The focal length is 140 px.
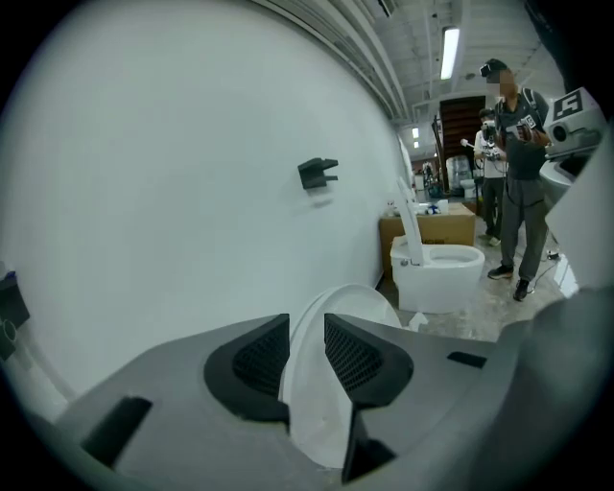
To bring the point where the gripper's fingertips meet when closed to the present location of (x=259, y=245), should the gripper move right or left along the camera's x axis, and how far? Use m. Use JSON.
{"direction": "left", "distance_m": 0.155}

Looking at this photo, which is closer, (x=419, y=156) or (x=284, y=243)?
(x=284, y=243)

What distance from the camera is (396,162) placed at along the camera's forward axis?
256.1 centimetres

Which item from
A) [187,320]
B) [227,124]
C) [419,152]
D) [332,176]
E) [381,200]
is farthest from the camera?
[419,152]

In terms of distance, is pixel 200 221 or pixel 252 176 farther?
pixel 252 176

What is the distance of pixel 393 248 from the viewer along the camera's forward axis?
0.96 m

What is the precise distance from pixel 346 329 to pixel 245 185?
438 millimetres

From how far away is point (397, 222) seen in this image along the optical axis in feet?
3.66

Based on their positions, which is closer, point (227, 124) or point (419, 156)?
point (227, 124)

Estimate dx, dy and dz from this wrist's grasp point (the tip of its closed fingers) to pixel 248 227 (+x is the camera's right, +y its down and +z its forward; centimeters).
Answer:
(-17.9, -10.2, 29.4)

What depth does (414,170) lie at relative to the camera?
4.60 m

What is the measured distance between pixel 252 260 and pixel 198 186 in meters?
0.25

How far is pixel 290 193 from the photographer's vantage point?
517mm

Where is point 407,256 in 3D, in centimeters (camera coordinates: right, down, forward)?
(63.5, 7.8, 82.0)

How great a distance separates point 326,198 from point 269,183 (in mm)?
319

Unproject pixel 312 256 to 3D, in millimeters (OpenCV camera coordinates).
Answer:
(19, 51, 604)

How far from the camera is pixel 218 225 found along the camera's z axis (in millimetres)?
338

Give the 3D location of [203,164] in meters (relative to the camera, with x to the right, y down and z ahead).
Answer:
(-0.269, -0.208, 0.300)

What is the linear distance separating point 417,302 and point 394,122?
4.36m

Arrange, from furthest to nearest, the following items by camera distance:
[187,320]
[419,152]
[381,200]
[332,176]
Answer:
[419,152] → [381,200] → [332,176] → [187,320]

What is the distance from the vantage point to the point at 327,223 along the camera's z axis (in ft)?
2.24

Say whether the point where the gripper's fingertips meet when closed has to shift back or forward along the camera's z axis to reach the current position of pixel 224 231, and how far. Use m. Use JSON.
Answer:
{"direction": "forward", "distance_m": 0.240}

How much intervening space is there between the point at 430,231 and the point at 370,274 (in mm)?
607

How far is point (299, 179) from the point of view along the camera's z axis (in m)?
0.55

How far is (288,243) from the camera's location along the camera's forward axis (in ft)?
1.68

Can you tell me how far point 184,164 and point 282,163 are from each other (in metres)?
0.32

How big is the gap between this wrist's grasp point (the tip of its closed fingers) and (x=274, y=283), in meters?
0.38
